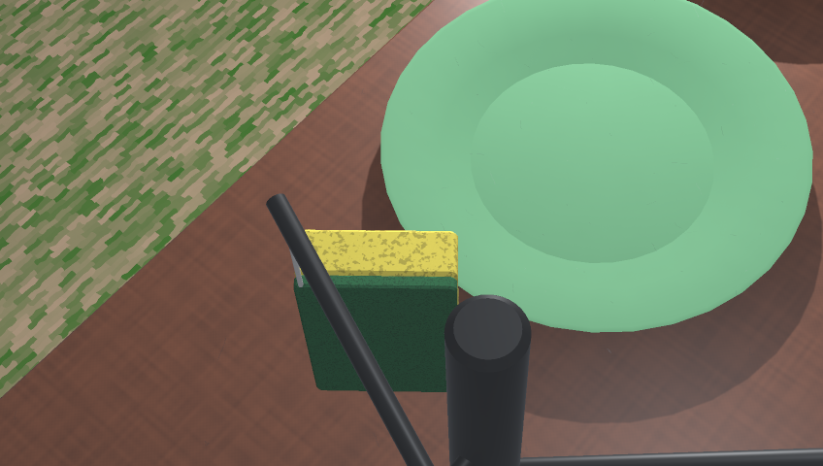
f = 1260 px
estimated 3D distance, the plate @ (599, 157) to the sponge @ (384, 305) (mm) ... 271
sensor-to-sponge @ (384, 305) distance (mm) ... 550
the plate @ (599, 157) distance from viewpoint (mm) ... 776
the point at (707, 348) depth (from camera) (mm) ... 711
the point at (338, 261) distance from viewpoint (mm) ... 544
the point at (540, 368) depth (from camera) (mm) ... 708
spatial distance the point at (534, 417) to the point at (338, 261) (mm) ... 200
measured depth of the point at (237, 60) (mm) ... 1878
